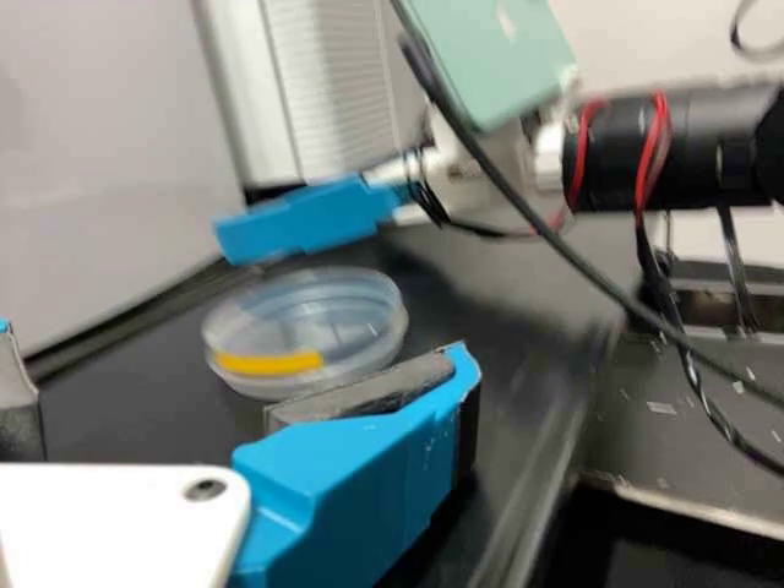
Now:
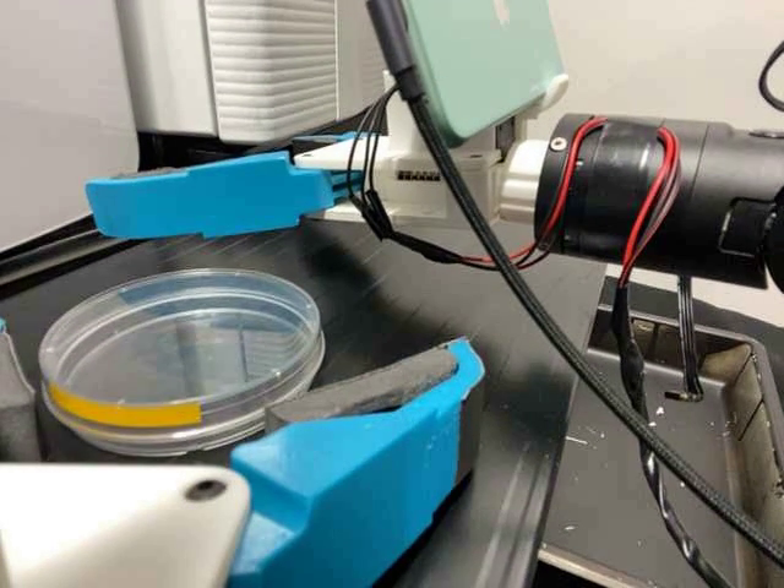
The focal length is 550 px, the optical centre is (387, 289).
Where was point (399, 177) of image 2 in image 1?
[450, 176]
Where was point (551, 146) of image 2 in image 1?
[568, 125]
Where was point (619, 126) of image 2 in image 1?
[620, 98]
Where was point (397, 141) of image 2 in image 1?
[443, 147]
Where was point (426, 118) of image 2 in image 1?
[451, 114]
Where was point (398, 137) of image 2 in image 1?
[443, 144]
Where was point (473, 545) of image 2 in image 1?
[529, 424]
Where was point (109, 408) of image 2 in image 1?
[253, 362]
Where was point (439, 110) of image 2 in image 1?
[461, 108]
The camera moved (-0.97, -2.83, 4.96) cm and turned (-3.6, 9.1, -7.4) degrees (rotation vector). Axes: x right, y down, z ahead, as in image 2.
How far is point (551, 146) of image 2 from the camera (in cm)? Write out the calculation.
Same point in image 1: (568, 125)
Lens distortion: small
Corrected for the turn = (568, 125) rotated by (3.6, -9.1, 7.4) degrees = (499, 113)
Disparity in x = 499 - 551 = -52 px
Pixels from centre = 499 - 387 = 112 px
Depth = (focal length × move right - pixels from centre × move ahead) / disparity = (550 × (-0.97) - 112 × 4.96) / (-52) = (-533.5 - 555.52) / (-52) = -1089.02 / (-52) = 20.9 cm
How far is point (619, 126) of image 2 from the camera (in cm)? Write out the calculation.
Same point in image 1: (620, 98)
Lens distortion: small
Corrected for the turn = (620, 98) rotated by (3.6, -9.1, 7.4) degrees = (550, 96)
Disparity in x = 550 - 619 = -69 px
Pixels from centre = 550 - 387 = 163 px
Depth = (focal length × move right - pixels from centre × move ahead) / disparity = (550 × (-0.97) - 163 × 4.96) / (-69) = (-533.5 - 808.48) / (-69) = -1341.98 / (-69) = 19.4 cm
